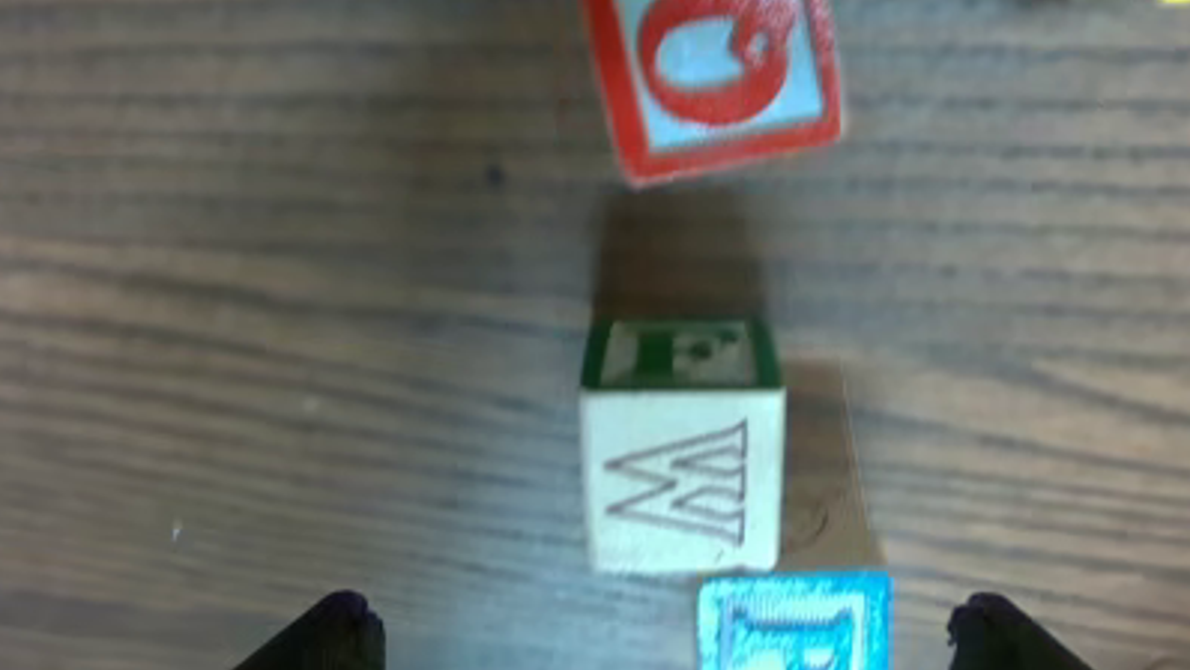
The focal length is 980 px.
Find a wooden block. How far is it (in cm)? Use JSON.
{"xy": [704, 1], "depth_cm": 11.8}
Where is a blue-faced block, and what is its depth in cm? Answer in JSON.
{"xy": [790, 629], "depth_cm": 15.0}
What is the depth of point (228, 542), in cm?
18.0
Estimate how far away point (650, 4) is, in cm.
11.8
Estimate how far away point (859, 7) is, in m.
0.15
